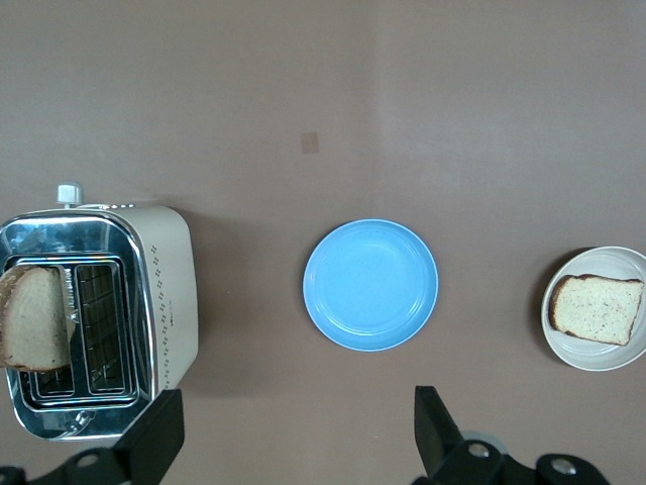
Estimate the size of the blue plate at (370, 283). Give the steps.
Physical size ≈ 19.9 cm
Edges: (310, 315), (431, 254)
Size in the image = √((431 - 310)² + (315 - 254)²) = 136 px
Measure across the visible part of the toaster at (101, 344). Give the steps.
Physical size ≈ 25.1 cm
Edges: (94, 206), (107, 437)
Size in the image = √((107 - 94)² + (437 - 206)²) = 231 px
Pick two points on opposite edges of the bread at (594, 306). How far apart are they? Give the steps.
Physical size ≈ 10.1 cm
Edges: (589, 340), (599, 276)
Size in the image = √((599 - 589)² + (340 - 276)²) = 65 px
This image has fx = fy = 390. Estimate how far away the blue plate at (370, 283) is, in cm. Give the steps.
Distance = focal length · physical size / size in the image = 390 · 19.9 / 136 = 57.1 cm
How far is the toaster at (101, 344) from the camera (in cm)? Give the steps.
Distance = focal length · physical size / size in the image = 390 · 25.1 / 231 = 42.4 cm
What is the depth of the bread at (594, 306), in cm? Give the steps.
Distance = focal length · physical size / size in the image = 390 · 10.1 / 65 = 60.6 cm
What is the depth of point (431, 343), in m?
0.613
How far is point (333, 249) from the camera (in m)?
0.575
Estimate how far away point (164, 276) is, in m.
0.449
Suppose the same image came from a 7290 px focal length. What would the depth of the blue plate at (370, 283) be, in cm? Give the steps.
Distance = focal length · physical size / size in the image = 7290 · 19.9 / 136 = 1066.7 cm
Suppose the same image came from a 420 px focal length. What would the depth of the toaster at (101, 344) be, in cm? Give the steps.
Distance = focal length · physical size / size in the image = 420 · 25.1 / 231 = 45.6 cm
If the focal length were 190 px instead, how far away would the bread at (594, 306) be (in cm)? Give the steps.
Distance = focal length · physical size / size in the image = 190 · 10.1 / 65 = 29.5 cm
